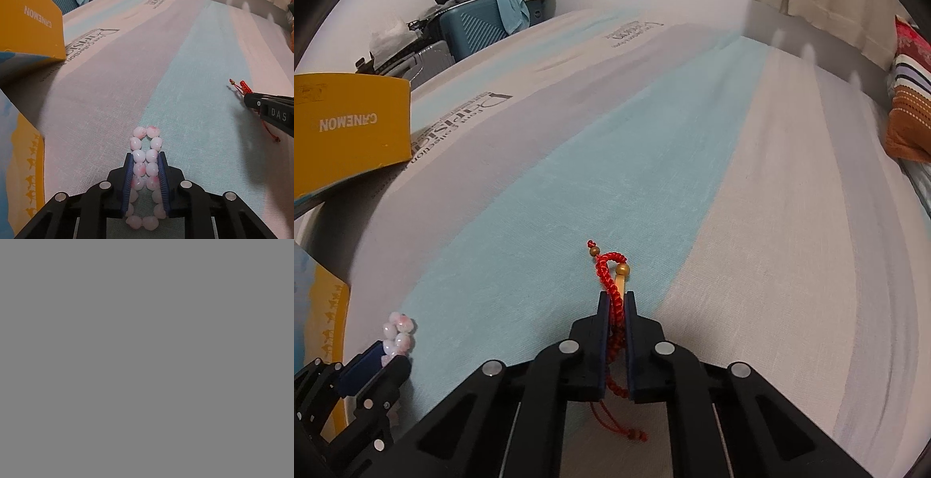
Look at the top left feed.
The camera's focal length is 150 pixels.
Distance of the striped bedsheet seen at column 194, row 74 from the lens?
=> 20.5 cm
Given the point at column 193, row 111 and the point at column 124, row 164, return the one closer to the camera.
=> the point at column 124, row 164
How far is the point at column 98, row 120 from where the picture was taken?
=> 15.5 cm
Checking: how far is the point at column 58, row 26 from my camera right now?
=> 20.1 cm
